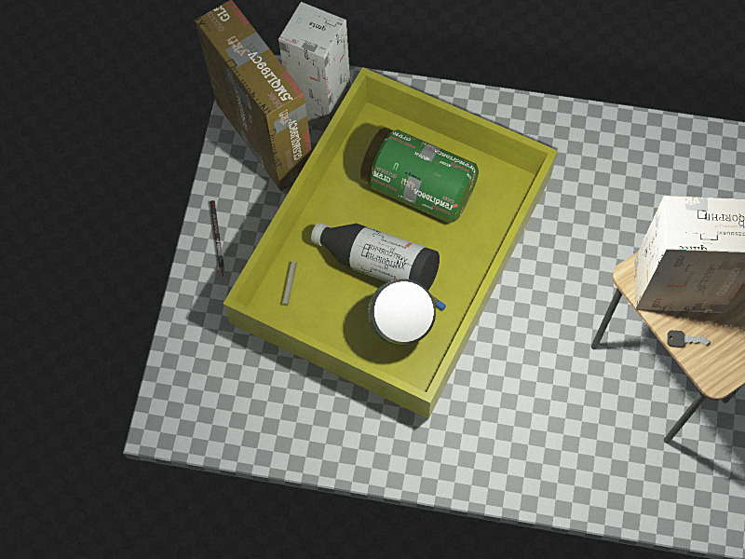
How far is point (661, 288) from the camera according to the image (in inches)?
52.30

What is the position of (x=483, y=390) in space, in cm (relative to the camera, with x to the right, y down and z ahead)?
(14.8, 14.8, 160.7)

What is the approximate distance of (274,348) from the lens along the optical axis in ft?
5.360

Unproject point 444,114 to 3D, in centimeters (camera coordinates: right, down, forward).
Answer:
(10.1, -23.1, 169.6)

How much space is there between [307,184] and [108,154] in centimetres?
97.6

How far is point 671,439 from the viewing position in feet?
5.110

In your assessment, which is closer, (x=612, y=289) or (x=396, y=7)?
(x=612, y=289)

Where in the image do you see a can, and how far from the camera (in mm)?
[401, 311], 1551 mm

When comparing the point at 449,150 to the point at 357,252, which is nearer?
the point at 357,252

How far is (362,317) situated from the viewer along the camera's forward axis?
1.646 meters

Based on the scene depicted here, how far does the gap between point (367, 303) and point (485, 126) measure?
294 mm

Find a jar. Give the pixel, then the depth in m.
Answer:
[419, 173], 1.632 m

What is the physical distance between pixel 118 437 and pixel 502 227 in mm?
966

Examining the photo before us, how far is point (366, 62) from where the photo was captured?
8.517 ft

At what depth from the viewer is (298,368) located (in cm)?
162.3

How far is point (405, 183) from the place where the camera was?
1.640 meters

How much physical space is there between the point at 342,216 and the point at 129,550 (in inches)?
34.25

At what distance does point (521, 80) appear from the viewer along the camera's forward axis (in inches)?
101.29

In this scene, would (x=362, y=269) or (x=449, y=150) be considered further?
(x=449, y=150)
